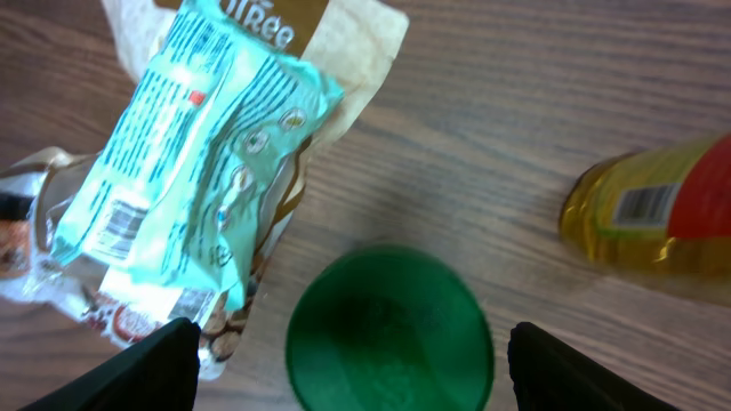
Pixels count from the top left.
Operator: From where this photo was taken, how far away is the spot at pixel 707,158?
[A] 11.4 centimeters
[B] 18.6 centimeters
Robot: A
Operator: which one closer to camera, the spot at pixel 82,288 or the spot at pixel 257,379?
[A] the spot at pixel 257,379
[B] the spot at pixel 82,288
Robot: B
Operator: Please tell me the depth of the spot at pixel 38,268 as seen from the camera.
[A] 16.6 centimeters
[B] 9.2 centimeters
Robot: A
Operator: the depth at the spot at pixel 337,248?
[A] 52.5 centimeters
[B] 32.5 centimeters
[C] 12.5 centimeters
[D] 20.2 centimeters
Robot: D
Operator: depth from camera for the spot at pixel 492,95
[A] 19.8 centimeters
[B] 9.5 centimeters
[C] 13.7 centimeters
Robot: A
